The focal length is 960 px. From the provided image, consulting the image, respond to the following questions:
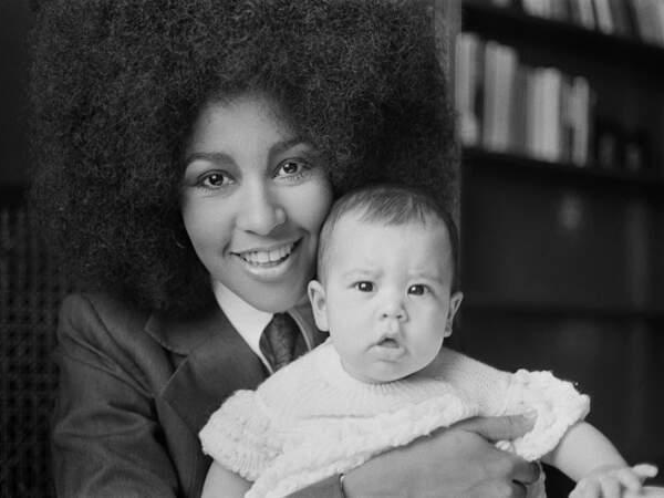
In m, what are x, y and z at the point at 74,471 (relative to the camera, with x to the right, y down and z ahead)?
(-0.37, 0.32, 1.39)

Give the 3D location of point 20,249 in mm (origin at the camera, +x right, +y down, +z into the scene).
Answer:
(-565, 1, 1739)

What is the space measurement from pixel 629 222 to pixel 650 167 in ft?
0.88

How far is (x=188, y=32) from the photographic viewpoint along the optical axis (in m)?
1.34

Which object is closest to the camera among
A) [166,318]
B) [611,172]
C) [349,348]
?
[349,348]

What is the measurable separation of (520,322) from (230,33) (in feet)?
8.29

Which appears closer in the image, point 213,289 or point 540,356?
point 213,289

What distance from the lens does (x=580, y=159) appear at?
11.1 feet

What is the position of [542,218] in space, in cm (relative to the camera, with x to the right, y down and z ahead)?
(81, -12, 368)

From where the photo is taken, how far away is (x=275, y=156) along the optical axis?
1.38 metres

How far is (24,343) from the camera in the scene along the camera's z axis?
5.57 ft

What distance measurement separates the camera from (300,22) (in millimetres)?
1374

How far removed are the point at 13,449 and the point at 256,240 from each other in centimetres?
63

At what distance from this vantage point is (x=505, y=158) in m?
3.21

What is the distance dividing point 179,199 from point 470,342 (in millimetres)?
2204

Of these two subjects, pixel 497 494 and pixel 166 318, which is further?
pixel 166 318

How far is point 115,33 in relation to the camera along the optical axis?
4.43 feet

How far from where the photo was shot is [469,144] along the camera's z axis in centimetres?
308

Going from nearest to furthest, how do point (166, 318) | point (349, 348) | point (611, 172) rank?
1. point (349, 348)
2. point (166, 318)
3. point (611, 172)

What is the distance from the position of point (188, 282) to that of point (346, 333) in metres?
0.38

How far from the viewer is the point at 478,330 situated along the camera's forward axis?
3.52 m

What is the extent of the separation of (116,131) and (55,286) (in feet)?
1.61

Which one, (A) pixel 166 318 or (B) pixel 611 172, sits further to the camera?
(B) pixel 611 172
